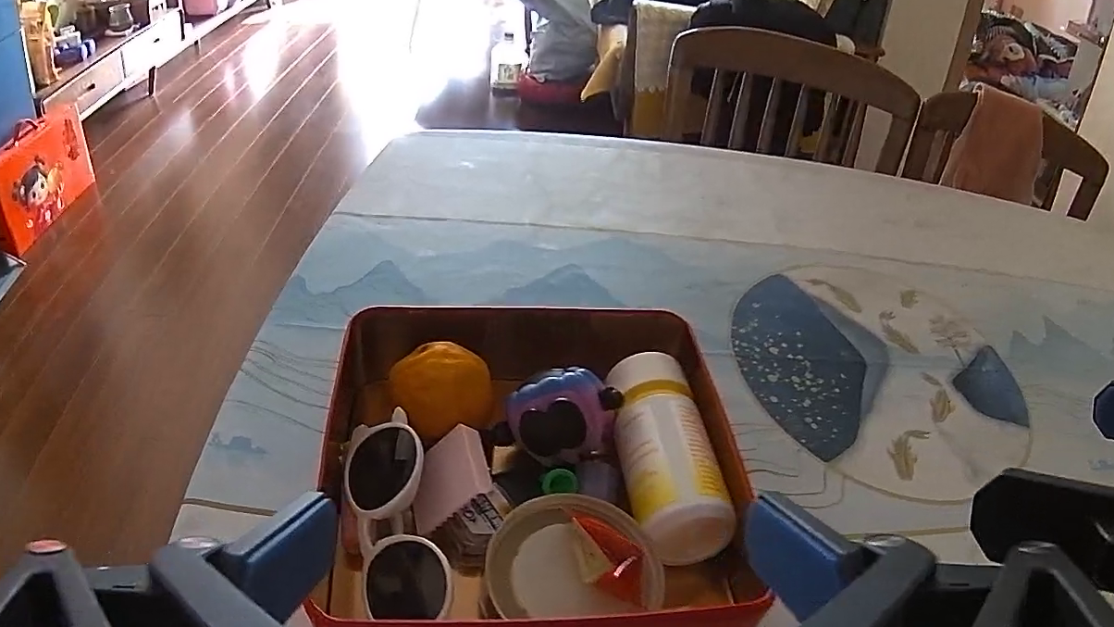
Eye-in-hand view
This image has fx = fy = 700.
The real-world width of the purple toy is close to 5 centimeters.
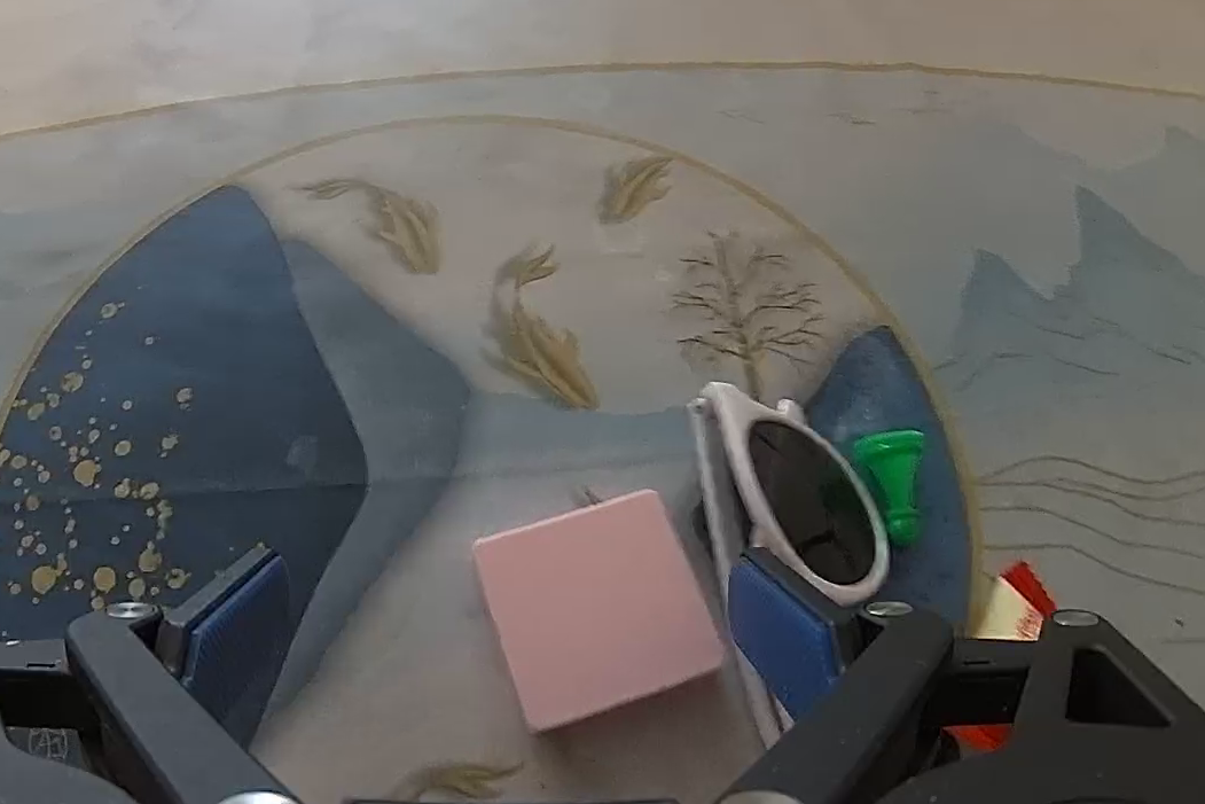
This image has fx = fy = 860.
The real-world width of the pink block is close to 4 centimeters.
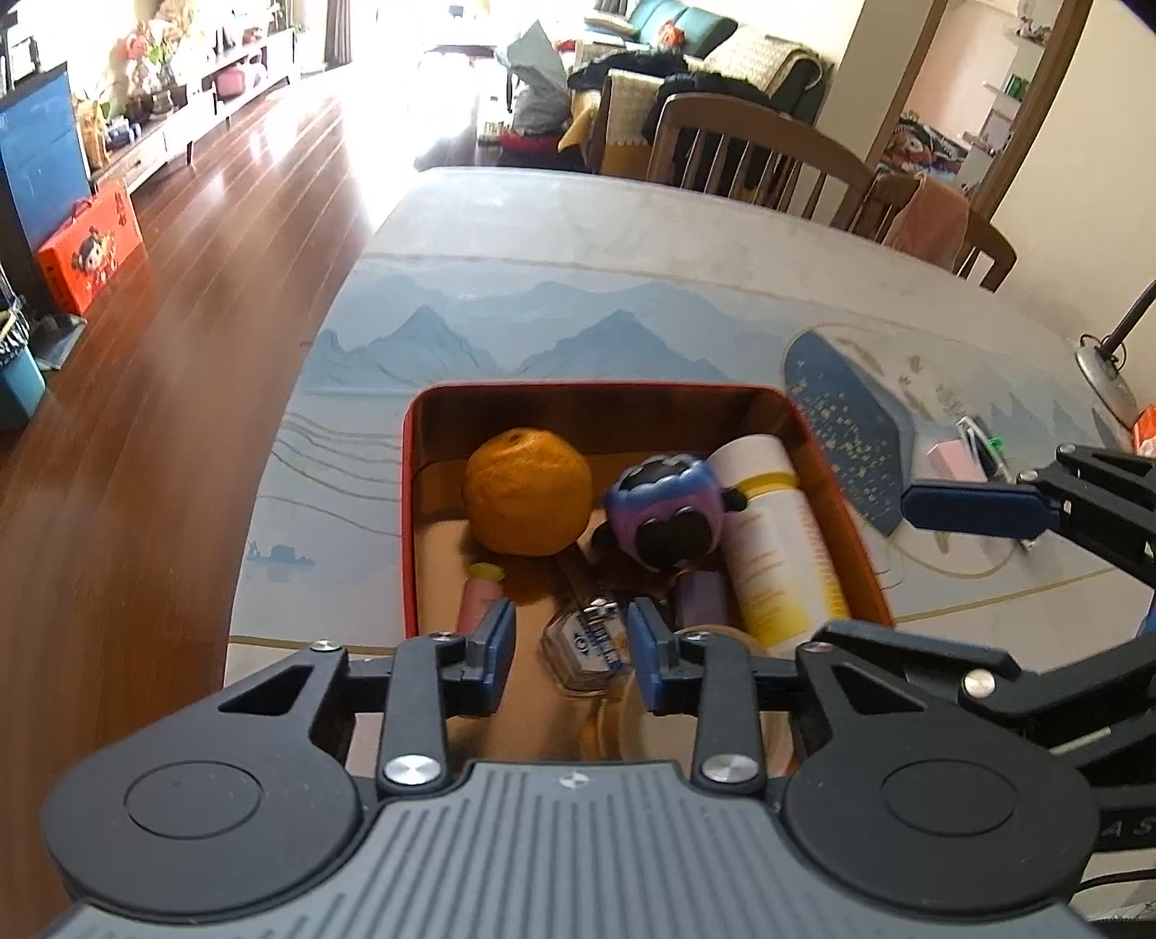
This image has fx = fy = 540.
The real-world width of the orange is close to 5 centimeters.
